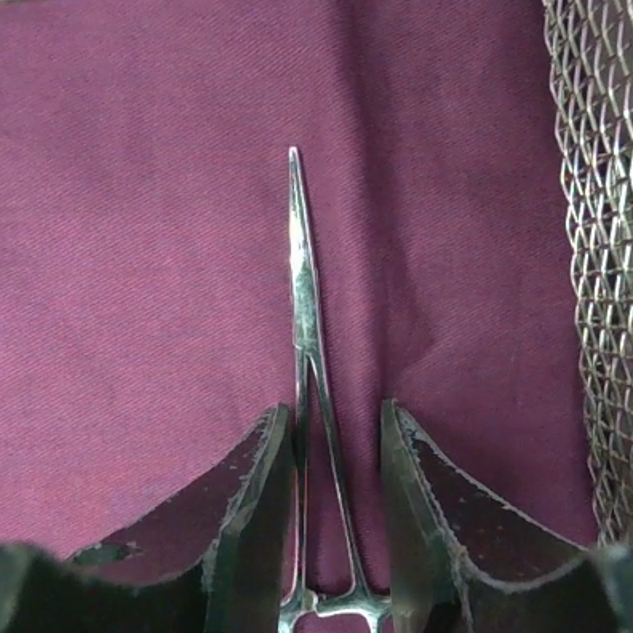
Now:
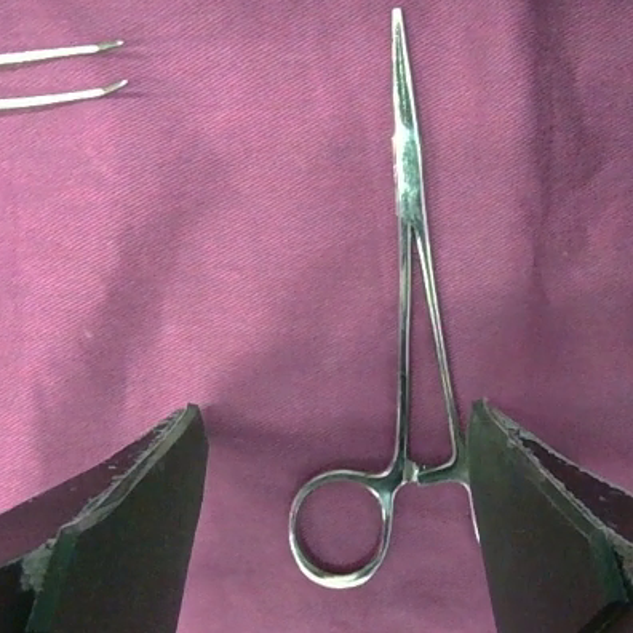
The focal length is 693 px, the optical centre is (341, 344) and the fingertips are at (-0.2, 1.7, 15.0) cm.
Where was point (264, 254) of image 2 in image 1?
[122, 418]
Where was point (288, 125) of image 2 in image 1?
[139, 293]
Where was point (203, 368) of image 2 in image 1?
[64, 531]
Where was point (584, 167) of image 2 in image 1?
[419, 344]
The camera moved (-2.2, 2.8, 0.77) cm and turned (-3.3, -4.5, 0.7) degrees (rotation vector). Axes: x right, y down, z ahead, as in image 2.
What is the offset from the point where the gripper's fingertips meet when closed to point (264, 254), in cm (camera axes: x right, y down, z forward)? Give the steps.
In image 1: (122, 418)
Lens distortion: small
With the camera's turn undone = (122, 418) rotated by (3.3, 4.5, -0.7) degrees = (182, 379)
Shift in y = 379 − 254 = 125 px
Pixels from centre = 379 − 344 = 35 px
Depth = (focal length × move down − pixels from centre × move ahead) ÷ shift = (693 × 2.8 − 35 × 0.77) ÷ 125 = (1940.4 − 26.95) ÷ 125 = 1913.45 ÷ 125 = 15.3 cm
Right of the camera = (x − centre x) × depth ÷ focal length = (264 − 341) × 15.3 ÷ 693 = -1.7 cm
Down from the camera = (y − centre y) × depth ÷ focal length = (254 − 344) × 15.3 ÷ 693 = -2.0 cm
Offset = (right, down, depth) − fingertips = (-1.7, -2.0, 15.3) − (-0.2, 1.7, 15.0) = (-1.5, -3.7, 0.3) cm
If I closed now, would that point be between the fingertips? no
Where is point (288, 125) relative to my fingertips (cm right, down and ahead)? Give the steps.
In image 1: (139, 293)
Lens distortion: small
With the camera's turn undone = (139, 293) rotated by (3.3, 4.5, -0.7) degrees = (195, 256)
Shift in y = 256 − 125 = 131 px
Pixels from centre = 256 − 344 = -88 px
Depth = (focal length × move down − pixels from centre × move ahead) ÷ shift = (693 × 2.8 − (-88) × 0.77) ÷ 131 = (1940.4 − (-67.76)) ÷ 131 = 2008.16 ÷ 131 = 15.3 cm
Right of the camera = (x − centre x) × depth ÷ focal length = (288 − 341) × 15.3 ÷ 693 = -1.2 cm
Down from the camera = (y − centre y) × depth ÷ focal length = (125 − 344) × 15.3 ÷ 693 = -4.8 cm
Offset = (right, down, depth) − fingertips = (-1.2, -4.8, 15.3) − (-0.2, 1.7, 15.0) = (-1.0, -6.5, 0.3) cm
If I closed now, would that point be between the fingertips? no
